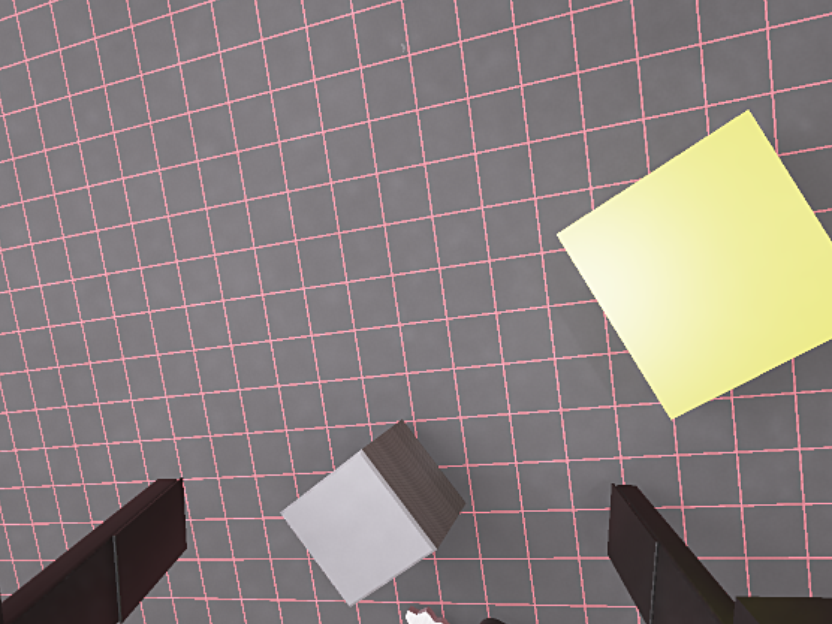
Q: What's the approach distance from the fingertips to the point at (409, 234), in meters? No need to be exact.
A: 0.02 m.
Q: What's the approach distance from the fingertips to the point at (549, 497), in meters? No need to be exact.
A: 0.01 m.
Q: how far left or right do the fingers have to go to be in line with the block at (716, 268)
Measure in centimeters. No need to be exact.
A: 7 cm to the right.
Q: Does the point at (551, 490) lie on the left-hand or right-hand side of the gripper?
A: Right.
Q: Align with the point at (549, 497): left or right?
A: Right.
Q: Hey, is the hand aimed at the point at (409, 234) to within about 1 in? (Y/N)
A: N.
